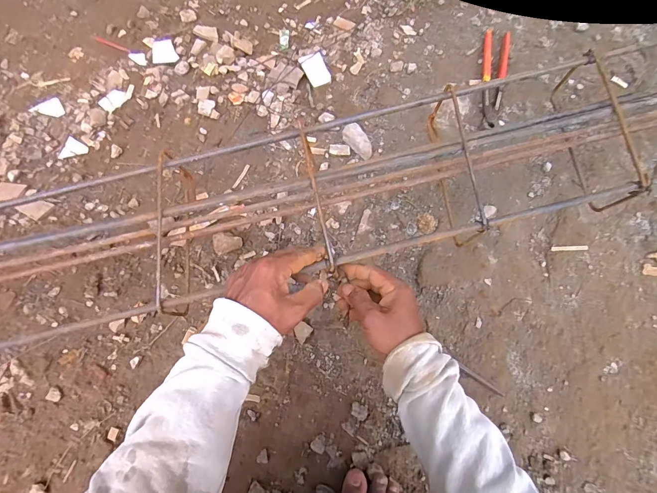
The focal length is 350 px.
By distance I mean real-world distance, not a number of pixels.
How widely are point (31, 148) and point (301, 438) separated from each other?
69.6 centimetres

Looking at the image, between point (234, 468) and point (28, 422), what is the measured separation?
12.30 inches

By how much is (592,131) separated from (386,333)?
0.35 metres

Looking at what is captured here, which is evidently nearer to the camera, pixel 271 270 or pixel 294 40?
pixel 271 270

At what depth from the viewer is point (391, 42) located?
70.5cm

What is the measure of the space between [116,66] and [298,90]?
0.36 m

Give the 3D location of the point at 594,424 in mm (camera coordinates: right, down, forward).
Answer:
(386, 258, 510)

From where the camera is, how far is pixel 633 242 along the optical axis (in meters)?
0.57

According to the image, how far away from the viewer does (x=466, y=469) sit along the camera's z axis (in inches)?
12.74

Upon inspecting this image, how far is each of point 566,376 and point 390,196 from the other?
15.26 inches

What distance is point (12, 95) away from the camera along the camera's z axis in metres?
0.67

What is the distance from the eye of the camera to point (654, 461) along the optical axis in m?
0.49

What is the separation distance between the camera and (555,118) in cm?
43.5

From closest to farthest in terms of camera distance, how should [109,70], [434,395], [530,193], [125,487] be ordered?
[125,487]
[434,395]
[530,193]
[109,70]

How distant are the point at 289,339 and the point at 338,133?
0.38 meters

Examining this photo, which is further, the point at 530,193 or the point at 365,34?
the point at 365,34

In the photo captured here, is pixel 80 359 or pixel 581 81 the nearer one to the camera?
pixel 80 359

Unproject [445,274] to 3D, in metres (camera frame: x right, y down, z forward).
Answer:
(0.189, 0.045, 0.565)

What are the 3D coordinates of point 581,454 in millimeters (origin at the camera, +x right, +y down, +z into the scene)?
(361, 298, 502)

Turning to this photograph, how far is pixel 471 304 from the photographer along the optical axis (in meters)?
0.56

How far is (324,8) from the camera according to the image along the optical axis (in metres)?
0.73

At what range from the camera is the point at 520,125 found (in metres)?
0.43

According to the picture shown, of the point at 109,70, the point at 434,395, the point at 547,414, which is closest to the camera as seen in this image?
the point at 434,395
